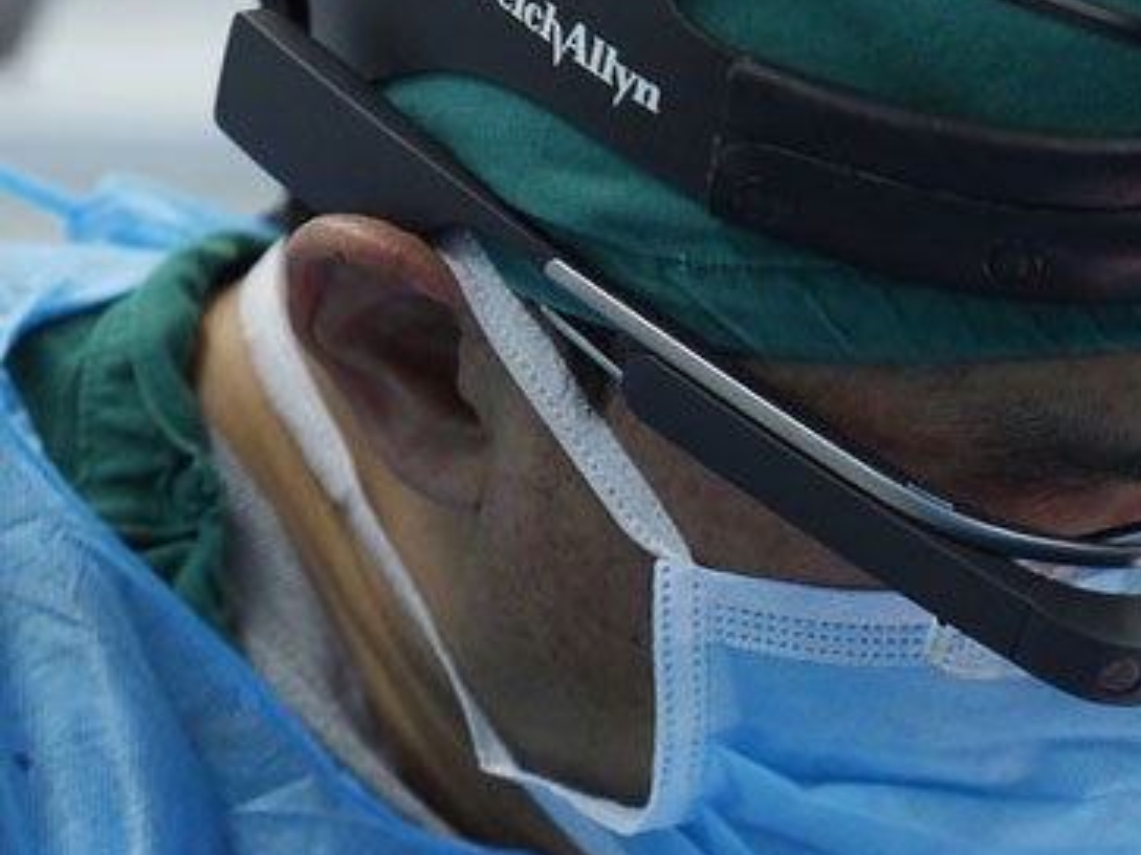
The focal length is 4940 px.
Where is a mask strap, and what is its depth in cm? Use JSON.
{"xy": [561, 400], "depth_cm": 74.1}
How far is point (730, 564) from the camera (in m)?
0.745
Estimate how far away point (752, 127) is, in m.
0.694
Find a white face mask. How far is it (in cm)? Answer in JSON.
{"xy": [925, 759], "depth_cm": 75.8}
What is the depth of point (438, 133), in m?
0.733
